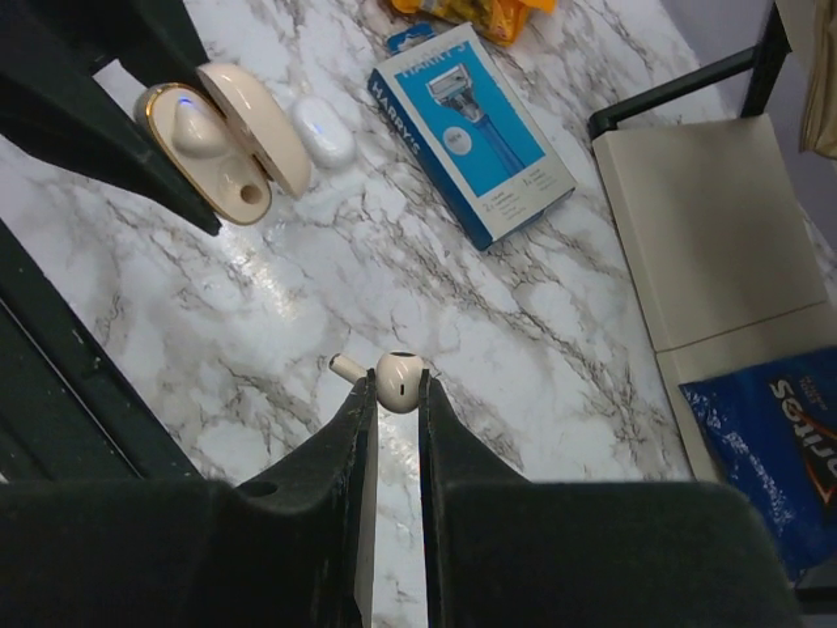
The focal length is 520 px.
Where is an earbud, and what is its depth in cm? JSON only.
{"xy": [399, 369], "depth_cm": 14.5}
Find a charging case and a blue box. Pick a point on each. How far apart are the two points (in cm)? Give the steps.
Charging case: at (233, 140), depth ≈ 17.7 cm
Blue box: at (495, 169), depth ≈ 47.2 cm
Offset across the image ≈ 15.2 cm
Depth offset = 47.2 - 17.7 = 29.5 cm
Straight-line distance = sqrt(offset across the image^2 + depth offset^2) = sqrt(15.2^2 + 29.5^2) = 33.2 cm
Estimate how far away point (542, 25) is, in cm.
55.6
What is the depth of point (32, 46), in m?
0.139
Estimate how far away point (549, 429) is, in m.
0.477
